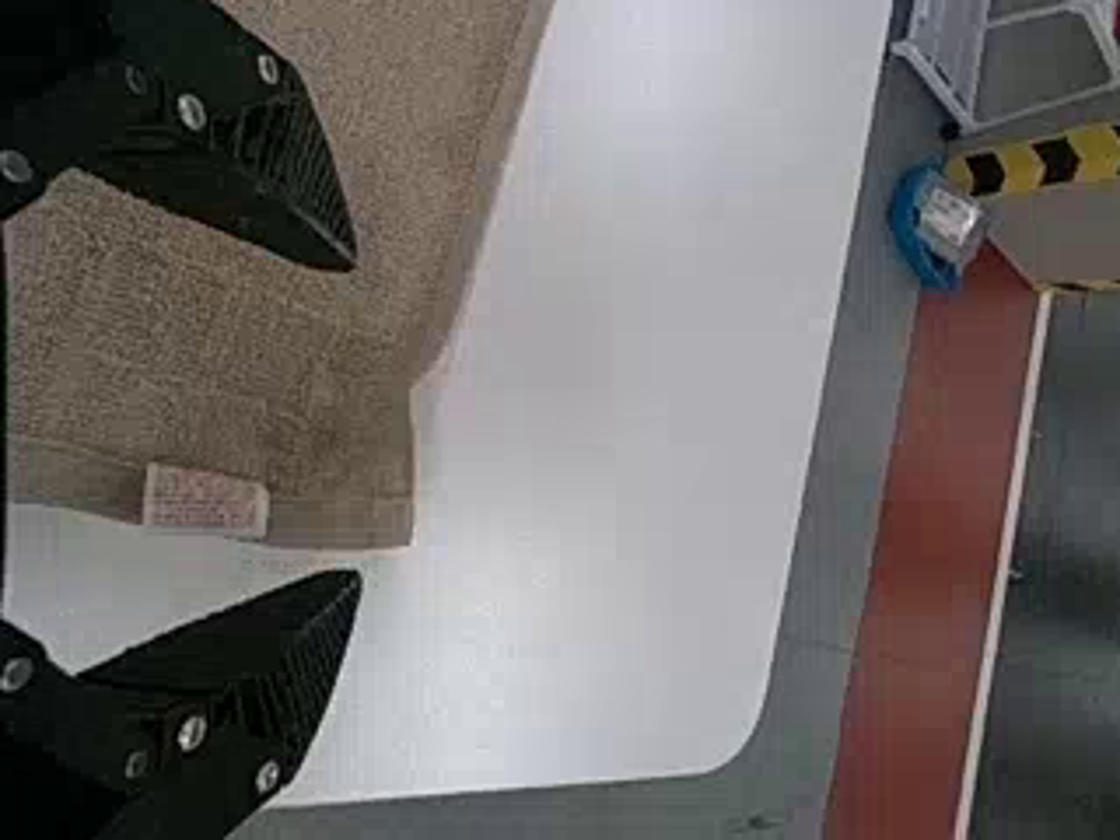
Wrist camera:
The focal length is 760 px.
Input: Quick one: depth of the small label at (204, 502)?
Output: 201 mm
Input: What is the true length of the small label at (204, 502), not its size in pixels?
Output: 32 mm
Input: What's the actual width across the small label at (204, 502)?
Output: 16 mm
